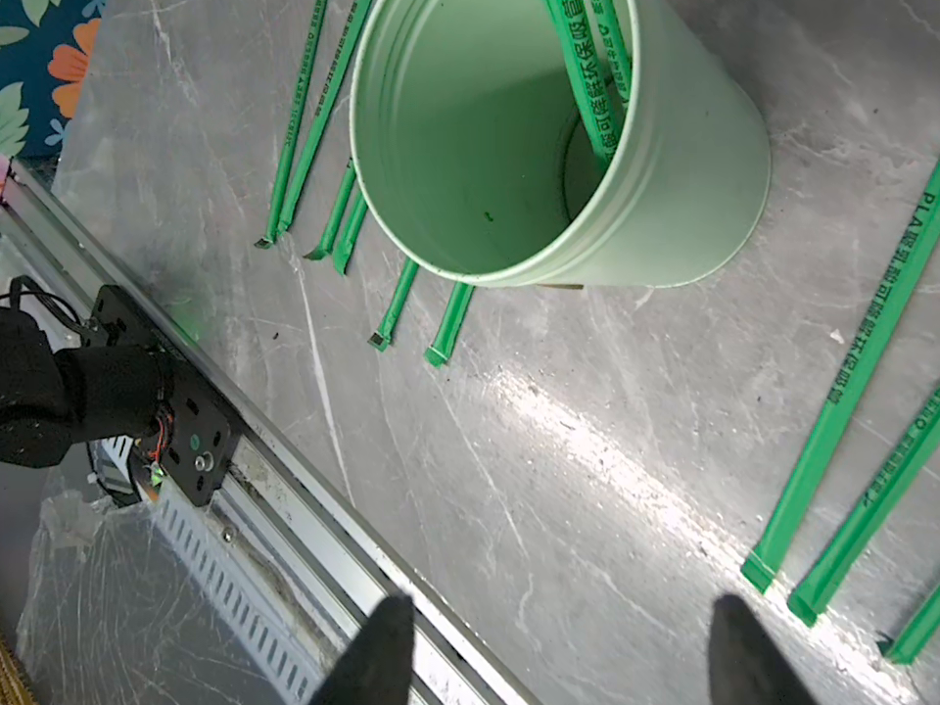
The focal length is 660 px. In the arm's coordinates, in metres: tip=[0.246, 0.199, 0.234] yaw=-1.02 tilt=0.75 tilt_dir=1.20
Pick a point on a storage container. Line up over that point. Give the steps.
Storage container: pixel (689, 174)
Going straight down, the gripper lands at: (792, 437)
Error right in the picture: about -0.012 m
Error up in the picture: about 0.087 m
Picture right, in the arm's axes = (cos(yaw), sin(yaw)) = (cos(-1.02), sin(-1.02)) = (0.523, -0.852)
Picture up, in the arm's axes = (-sin(yaw), cos(yaw)) = (0.852, 0.523)
Move = error right * picture right + error up * picture up = -0.012 * (0.523, -0.852) + 0.087 * (0.852, 0.523) = (0.068, 0.056) m
New position = tip + move = (0.246, 0.199) + (0.068, 0.056) = (0.314, 0.255) m
Length of the move = sqrt(0.068^2 + 0.056^2) = 0.088 m
Lined up before the move (within 0.02 m)? 0.088 >= 0.02, so no
